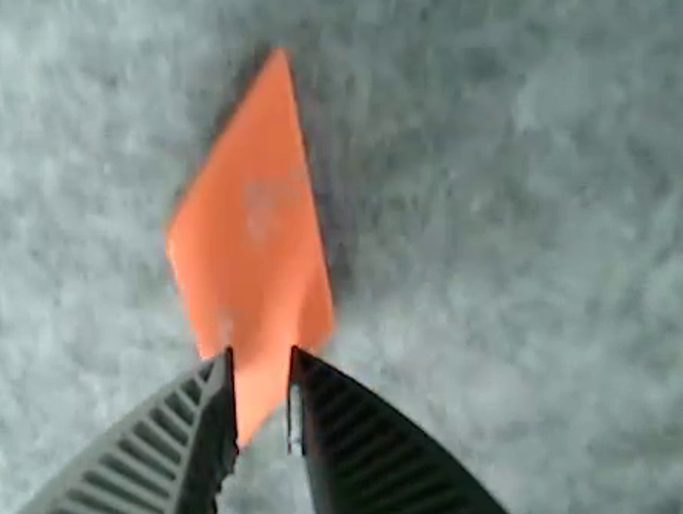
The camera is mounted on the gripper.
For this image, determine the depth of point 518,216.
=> 14.0 cm
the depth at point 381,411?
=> 10.8 cm
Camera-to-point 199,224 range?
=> 13.0 cm
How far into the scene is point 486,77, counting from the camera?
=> 12.6 cm
